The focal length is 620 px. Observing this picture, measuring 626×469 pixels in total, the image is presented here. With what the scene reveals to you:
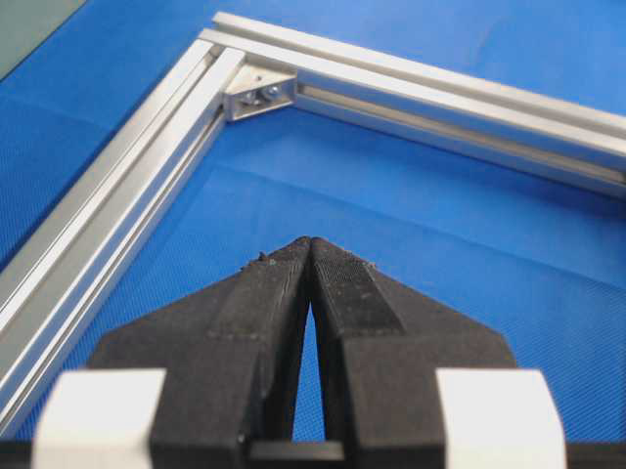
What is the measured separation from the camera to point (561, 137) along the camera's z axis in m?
0.295

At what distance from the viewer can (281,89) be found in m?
0.330

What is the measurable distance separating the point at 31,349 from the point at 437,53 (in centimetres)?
28.7

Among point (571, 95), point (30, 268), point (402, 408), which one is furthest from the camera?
point (571, 95)

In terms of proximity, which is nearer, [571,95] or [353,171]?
[353,171]

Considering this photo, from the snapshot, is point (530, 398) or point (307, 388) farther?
point (307, 388)

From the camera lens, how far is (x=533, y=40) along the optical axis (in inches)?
15.72

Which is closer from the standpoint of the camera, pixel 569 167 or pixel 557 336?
pixel 557 336

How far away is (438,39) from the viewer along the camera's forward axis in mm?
394

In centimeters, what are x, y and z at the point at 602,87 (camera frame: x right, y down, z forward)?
(17.9, -8.6, 37.1)

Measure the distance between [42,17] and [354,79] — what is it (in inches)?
8.04

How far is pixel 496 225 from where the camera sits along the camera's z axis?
297mm

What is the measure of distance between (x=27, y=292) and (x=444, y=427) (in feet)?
0.674

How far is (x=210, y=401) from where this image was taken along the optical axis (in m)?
0.068

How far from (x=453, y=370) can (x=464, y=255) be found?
220mm

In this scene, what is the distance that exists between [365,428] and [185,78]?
0.285 m

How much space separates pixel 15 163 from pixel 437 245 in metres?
0.210

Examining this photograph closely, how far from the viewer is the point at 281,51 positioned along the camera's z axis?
0.334m

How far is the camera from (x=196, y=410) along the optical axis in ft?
0.219

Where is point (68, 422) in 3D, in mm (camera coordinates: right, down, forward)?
(-25, 20, 66)

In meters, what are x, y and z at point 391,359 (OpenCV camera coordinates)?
(0.011, 0.015, 0.075)

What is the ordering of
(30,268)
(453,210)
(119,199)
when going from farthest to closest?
(453,210) > (119,199) > (30,268)

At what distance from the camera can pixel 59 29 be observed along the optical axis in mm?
382
